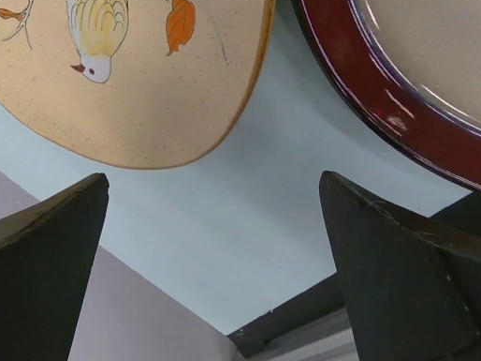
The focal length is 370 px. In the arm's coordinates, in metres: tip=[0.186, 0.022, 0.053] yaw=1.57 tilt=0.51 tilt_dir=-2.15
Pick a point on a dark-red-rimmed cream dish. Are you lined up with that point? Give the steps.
Dark-red-rimmed cream dish: at (364, 70)
Where the gripper would land: (253, 124)
Gap right in the image ≈ 0.047 m
Gap up in the image ≈ 0.045 m
Image right, in the arm's axes = (cos(yaw), sin(yaw)) = (cos(1.57), sin(1.57)) = (0.001, 1.000)
Image up, in the arm's axes = (-sin(yaw), cos(yaw)) = (-1.000, 0.001)
Move = gap right × image right + gap up × image up = 0.047 × (0.001, 1.000) + 0.045 × (-1.000, 0.001) = (-0.045, 0.047) m
Target = tip + move = (0.186, 0.022) + (-0.045, 0.047) = (0.141, 0.069) m
Distance to move = √((-0.045)² + 0.047²) = 0.065 m
Lined up (within 0.02 m)? 0.065 ≥ 0.02, so no
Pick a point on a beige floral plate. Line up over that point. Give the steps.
Beige floral plate: at (103, 23)
Where the gripper would land: (253, 124)
Gap right in the image ≈ -0.076 m
Gap up in the image ≈ 0.045 m
Image right, in the arm's axes = (cos(yaw), sin(yaw)) = (cos(1.57), sin(1.57)) = (0.001, 1.000)
Image up, in the arm's axes = (-sin(yaw), cos(yaw)) = (-1.000, 0.001)
Move = gap right × image right + gap up × image up = -0.076 × (0.001, 1.000) + 0.045 × (-1.000, 0.001) = (-0.045, -0.076) m
Target = tip + move = (0.186, 0.022) + (-0.045, -0.076) = (0.141, -0.054) m
Distance to move = √((-0.045)² + (-0.076)²) = 0.088 m
Lined up before the move (within 0.02 m)? 0.088 ≥ 0.02, so no
